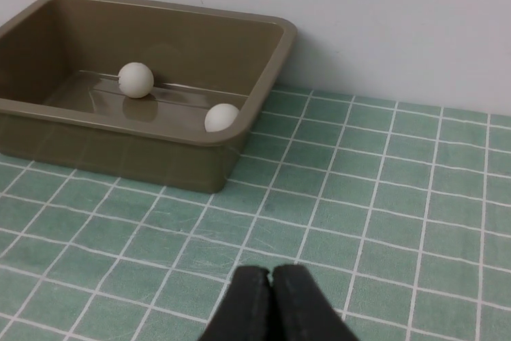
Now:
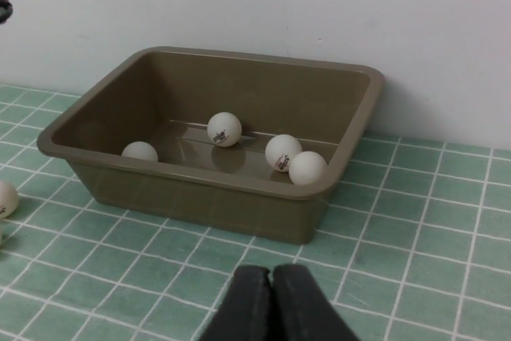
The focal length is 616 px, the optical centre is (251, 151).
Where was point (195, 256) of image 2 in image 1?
[103, 205]
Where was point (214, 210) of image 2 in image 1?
[124, 159]
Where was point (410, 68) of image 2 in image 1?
[321, 21]
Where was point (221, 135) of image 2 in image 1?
[132, 86]
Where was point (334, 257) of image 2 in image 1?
[244, 204]
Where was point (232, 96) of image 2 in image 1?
[143, 46]
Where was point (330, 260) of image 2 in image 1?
[239, 208]
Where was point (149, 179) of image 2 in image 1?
[56, 127]
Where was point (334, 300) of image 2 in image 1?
[245, 246]
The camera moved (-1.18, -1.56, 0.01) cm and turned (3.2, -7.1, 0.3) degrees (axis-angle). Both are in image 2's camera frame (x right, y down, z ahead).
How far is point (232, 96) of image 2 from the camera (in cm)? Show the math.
Match in image 1: (143, 46)
Lens distortion: small
Corrected for the turn = (143, 46) rotated by (-3.2, 7.1, -0.3) degrees = (221, 83)
Shift in y = 83 − 96 = -13 px
Pixels from centre = 83 − 151 = -68 px
Depth = (focal length × move down − pixels from centre × move ahead) / shift = (616 × (-1.56) − (-68) × 0.01) / (-13) = (-960.96 − (-0.68)) / (-13) = -960.28 / (-13) = 73.9 cm
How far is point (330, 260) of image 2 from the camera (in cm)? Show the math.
Match in image 1: (239, 208)
Lens distortion: small
Corrected for the turn = (239, 208) rotated by (-3.2, 7.1, -0.3) degrees = (316, 243)
Shift in y = 243 − 260 = -17 px
Pixels from centre = 243 − 151 = 92 px
Depth = (focal length × move down − pixels from centre × move ahead) / shift = (616 × (-1.56) − 92 × 0.01) / (-17) = (-960.96 − 0.92) / (-17) = -961.88 / (-17) = 56.6 cm
